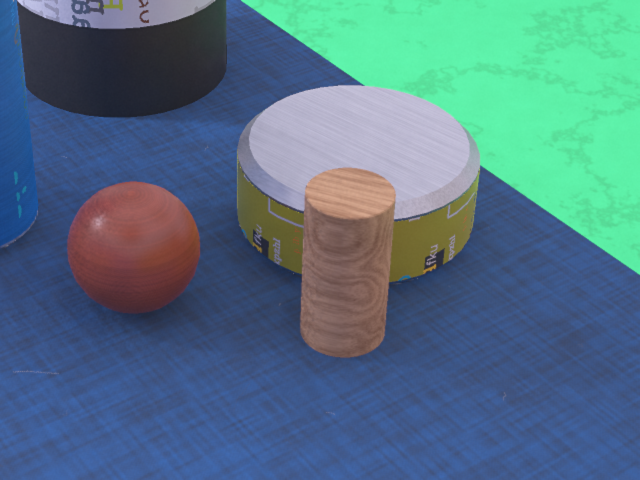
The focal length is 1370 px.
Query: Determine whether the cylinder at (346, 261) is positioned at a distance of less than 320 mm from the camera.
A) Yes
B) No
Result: B)
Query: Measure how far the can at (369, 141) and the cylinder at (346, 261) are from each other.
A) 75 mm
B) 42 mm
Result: A)
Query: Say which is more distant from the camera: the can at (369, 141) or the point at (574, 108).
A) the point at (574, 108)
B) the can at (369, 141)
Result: A)
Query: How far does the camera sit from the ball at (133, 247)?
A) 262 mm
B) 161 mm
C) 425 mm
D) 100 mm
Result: C)
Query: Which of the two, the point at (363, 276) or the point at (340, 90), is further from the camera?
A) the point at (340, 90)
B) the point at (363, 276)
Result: A)
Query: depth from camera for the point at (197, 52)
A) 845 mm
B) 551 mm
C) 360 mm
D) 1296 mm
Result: B)
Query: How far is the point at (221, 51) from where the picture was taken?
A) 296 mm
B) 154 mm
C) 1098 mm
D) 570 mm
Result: D)
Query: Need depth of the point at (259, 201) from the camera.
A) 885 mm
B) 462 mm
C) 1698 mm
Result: B)
